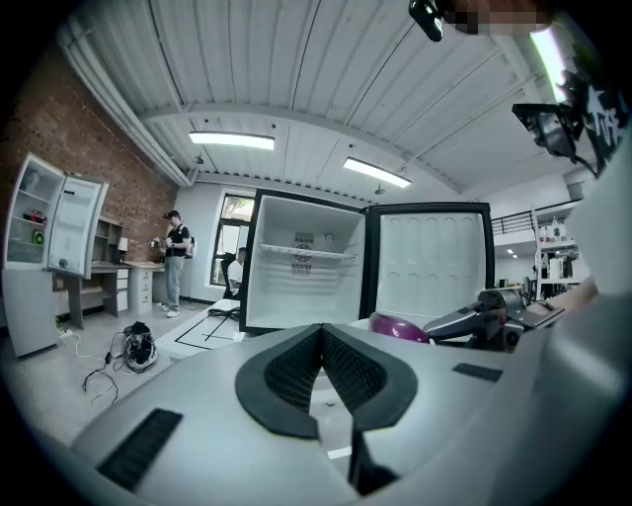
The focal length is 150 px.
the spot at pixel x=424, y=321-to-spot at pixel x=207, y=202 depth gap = 2.54 m
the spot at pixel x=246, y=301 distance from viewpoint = 0.42 m
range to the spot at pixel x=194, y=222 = 2.80 m
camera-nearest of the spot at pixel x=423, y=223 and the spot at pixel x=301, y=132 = the spot at pixel x=423, y=223
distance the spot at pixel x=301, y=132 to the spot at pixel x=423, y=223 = 2.26 m
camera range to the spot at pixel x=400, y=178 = 2.11 m
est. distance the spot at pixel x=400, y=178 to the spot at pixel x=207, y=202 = 3.98 m
